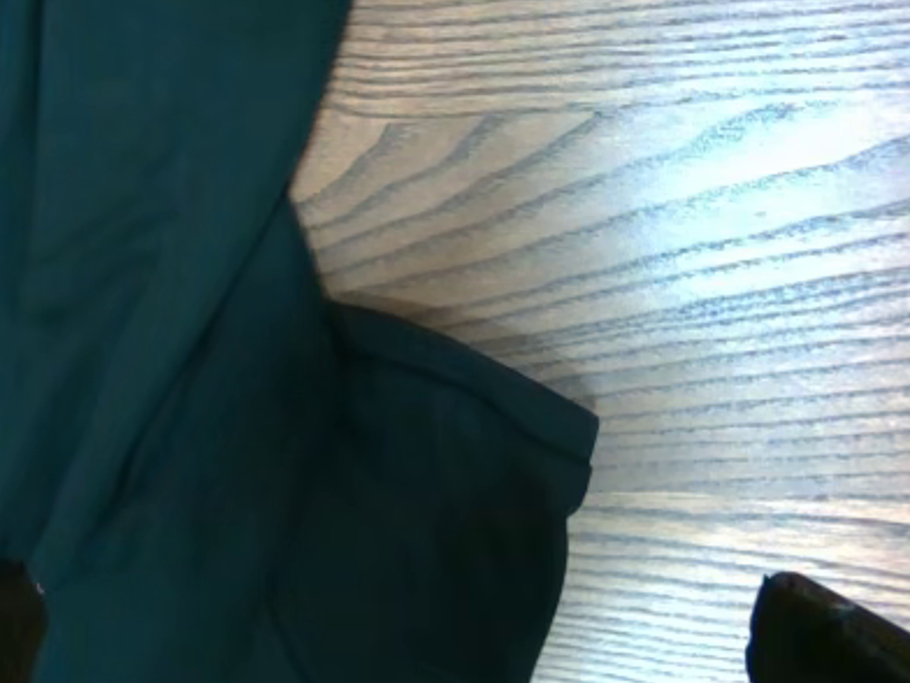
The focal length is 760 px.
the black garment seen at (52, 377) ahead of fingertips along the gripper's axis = 0.15 m
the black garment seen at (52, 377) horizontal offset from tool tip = left by 0.11 m
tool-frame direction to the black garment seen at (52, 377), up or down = down
